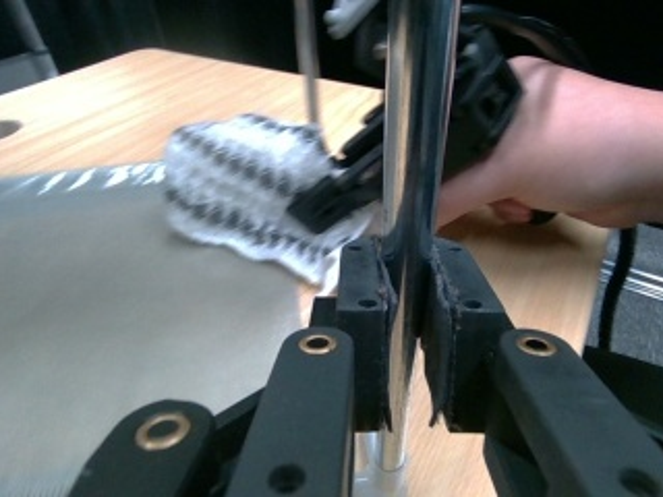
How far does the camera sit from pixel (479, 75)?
18.6 cm
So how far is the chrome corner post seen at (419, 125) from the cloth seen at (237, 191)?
20.4 cm
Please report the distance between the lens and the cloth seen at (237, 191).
26.6 cm
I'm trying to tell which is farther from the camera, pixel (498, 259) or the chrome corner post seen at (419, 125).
Pixel (498, 259)
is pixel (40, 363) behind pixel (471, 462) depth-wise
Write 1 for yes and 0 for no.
1
